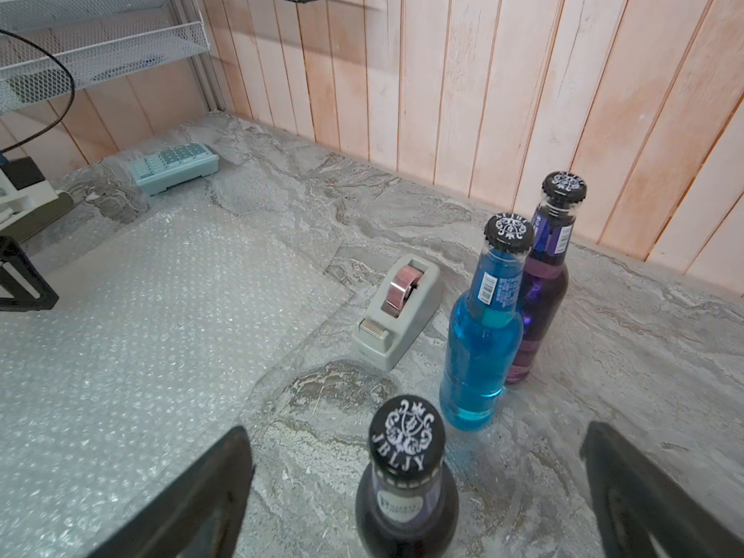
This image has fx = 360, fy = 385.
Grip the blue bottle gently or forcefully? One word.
Gently

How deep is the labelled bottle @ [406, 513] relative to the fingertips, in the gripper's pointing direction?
Roughly 1.8 cm.

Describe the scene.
Three capped bottles, one of them bright blue, stand on a grey marble-patterned surface near a pale tape dispenser. Bubble wrap covers the left side, with a light blue-green object and some equipment beyond it. Pale wooden panelling runs along the back, and dark gripper fingers show at the bottom edge.

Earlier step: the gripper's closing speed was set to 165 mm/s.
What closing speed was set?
165 mm/s

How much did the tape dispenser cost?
Can't tell from the photo.

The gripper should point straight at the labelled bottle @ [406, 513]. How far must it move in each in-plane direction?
I'd say 0.7 cm left and 6.3 cm down.

